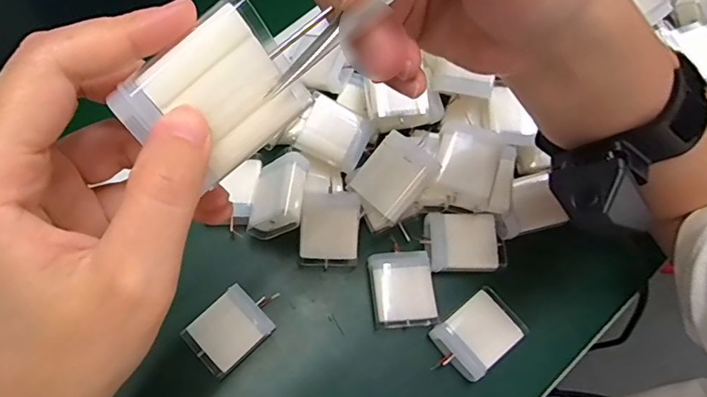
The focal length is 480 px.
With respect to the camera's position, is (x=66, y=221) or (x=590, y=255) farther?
(x=590, y=255)

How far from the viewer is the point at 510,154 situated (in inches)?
14.00

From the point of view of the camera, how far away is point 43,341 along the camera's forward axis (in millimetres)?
112

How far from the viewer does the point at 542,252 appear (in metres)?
0.371

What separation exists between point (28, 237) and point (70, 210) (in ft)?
0.131

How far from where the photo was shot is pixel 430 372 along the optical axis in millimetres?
334

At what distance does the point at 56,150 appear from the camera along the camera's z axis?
0.481ft

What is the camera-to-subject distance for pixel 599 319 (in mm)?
361

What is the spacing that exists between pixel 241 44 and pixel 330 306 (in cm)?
23.3

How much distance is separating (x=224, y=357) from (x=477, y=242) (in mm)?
193

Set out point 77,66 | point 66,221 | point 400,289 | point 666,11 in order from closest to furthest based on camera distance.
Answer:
1. point 77,66
2. point 66,221
3. point 400,289
4. point 666,11

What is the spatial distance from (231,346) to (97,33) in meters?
0.232

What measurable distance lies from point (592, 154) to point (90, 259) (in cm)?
25.3

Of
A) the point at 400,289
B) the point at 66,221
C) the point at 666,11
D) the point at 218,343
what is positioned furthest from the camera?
the point at 666,11

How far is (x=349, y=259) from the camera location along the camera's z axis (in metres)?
0.340

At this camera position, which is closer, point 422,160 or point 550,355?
point 422,160

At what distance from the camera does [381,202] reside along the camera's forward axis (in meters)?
0.351

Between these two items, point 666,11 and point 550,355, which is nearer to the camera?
point 550,355

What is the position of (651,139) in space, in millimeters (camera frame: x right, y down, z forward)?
(150, -29, 273)

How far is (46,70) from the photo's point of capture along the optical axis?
113mm

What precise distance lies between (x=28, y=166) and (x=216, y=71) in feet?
0.192

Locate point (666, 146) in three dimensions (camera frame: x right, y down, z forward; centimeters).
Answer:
(15.7, -2.5, 27.4)

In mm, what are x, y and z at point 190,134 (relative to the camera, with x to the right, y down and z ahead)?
(-46, -18, 132)
